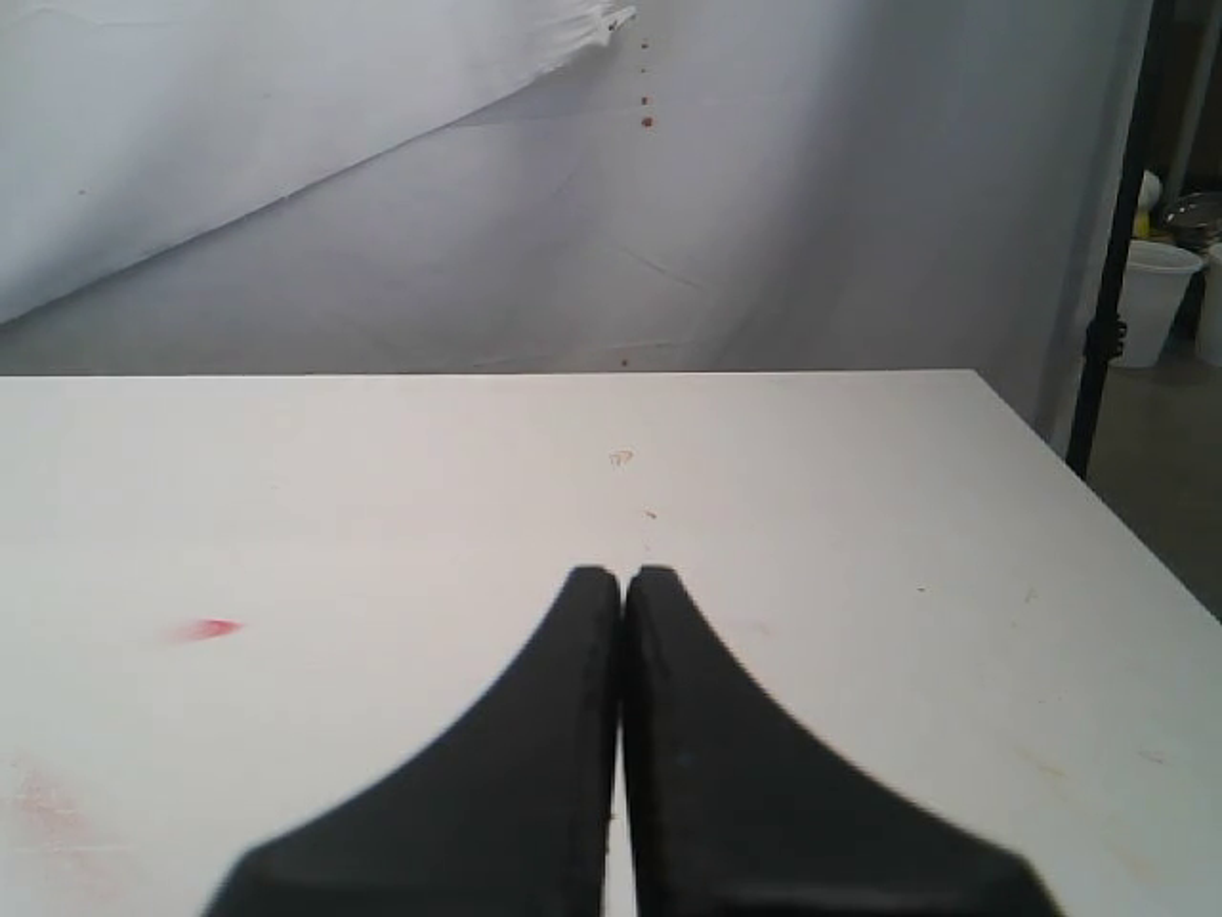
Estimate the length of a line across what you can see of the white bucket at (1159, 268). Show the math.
Real size: about 36.2 cm
Edge pixels: (1144, 365), (1168, 245)
Size in pixels = sqrt((1168 - 1144)^2 + (365 - 245)^2) = 122 px
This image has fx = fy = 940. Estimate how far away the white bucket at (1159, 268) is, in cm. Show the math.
Depth = focal length * real size / size in pixels = 940 * 36.2 / 122 = 278.9 cm
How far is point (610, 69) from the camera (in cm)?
89.0
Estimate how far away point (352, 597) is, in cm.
46.3
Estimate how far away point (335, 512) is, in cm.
53.1
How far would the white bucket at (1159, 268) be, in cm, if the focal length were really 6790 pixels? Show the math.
Depth = focal length * real size / size in pixels = 6790 * 36.2 / 122 = 2014.7 cm
